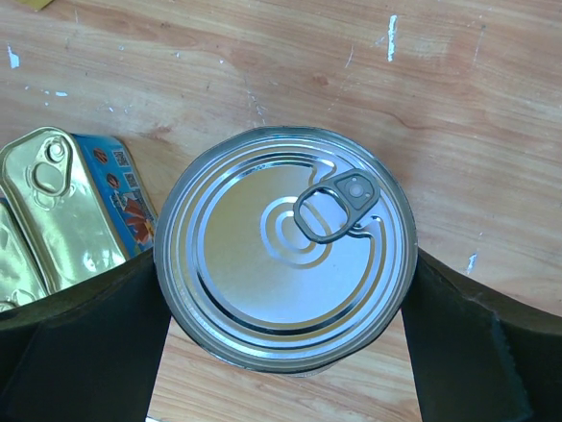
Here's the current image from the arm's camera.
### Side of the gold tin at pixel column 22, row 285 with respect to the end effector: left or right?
I'd say left.

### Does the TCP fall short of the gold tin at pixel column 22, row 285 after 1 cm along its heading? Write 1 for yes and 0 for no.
1

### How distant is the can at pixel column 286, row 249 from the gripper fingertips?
33 mm in a straight line.

